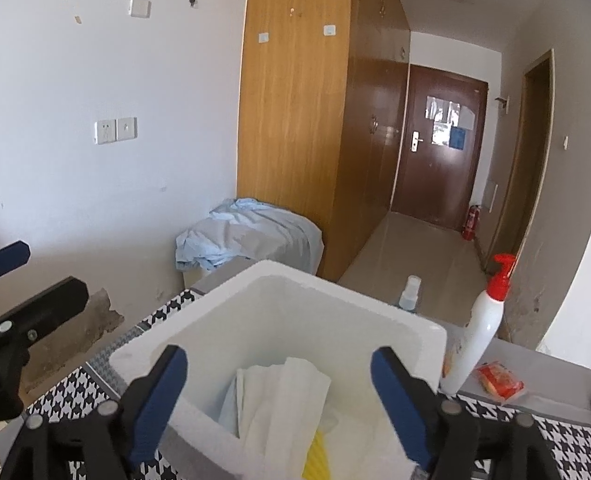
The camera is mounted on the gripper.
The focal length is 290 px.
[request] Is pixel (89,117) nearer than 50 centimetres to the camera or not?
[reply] nope
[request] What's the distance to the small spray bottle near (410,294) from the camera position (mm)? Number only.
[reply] 335
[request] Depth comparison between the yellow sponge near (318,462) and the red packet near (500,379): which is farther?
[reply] red packet
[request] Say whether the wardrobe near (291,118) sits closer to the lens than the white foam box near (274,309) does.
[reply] nope
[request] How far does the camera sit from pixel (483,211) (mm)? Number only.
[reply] 2860
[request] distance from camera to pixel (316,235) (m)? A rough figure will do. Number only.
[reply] 1.41
